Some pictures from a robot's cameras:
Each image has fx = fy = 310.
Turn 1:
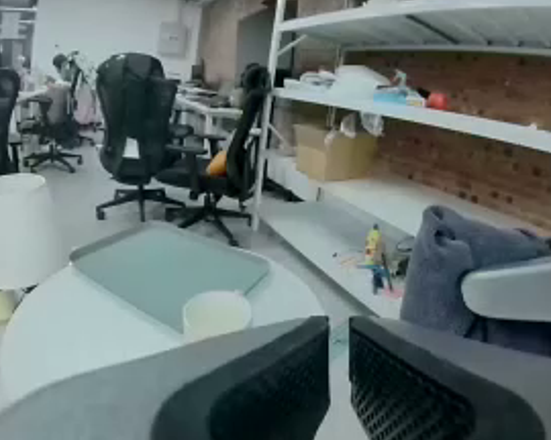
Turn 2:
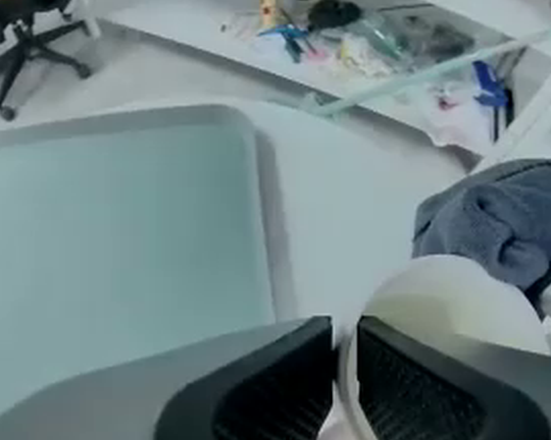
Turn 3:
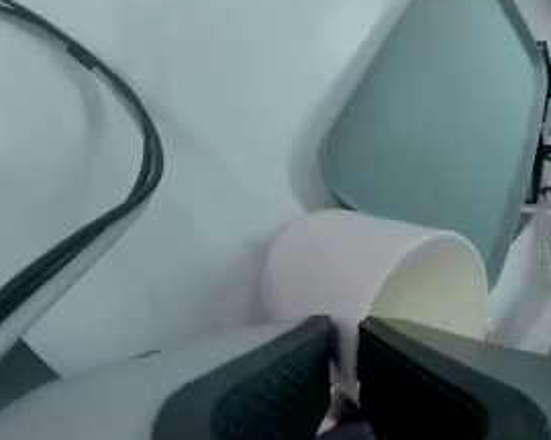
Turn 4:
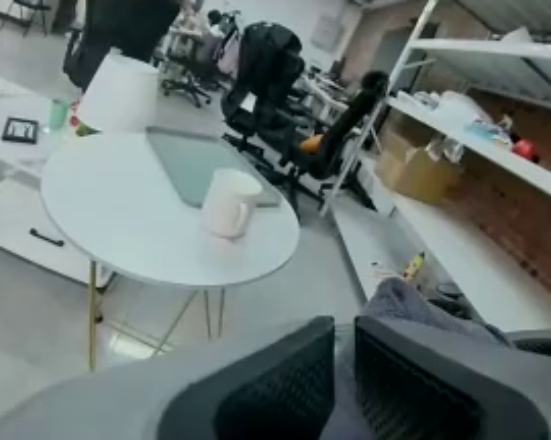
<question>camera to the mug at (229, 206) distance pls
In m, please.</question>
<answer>0.493 m</answer>
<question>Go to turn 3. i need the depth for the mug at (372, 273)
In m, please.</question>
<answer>0.119 m</answer>
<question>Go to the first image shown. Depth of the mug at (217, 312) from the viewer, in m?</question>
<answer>0.409 m</answer>
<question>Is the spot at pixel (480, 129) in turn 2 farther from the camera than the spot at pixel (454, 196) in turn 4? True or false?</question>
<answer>false</answer>
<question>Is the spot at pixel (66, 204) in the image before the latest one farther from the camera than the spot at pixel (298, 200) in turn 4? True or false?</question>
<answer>false</answer>
